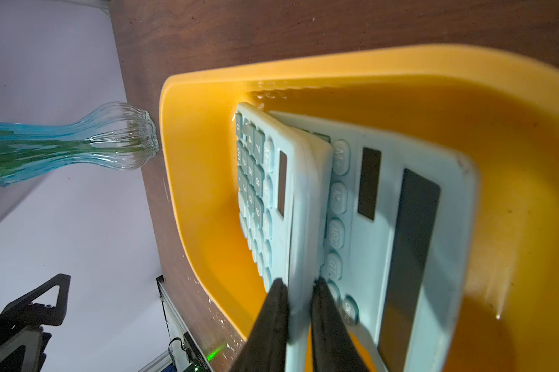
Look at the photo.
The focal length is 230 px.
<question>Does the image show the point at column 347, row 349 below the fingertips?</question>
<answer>yes</answer>
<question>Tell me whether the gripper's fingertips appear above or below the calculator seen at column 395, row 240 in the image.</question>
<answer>below</answer>
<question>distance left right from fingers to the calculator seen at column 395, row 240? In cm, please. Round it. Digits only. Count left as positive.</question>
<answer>-4</answer>
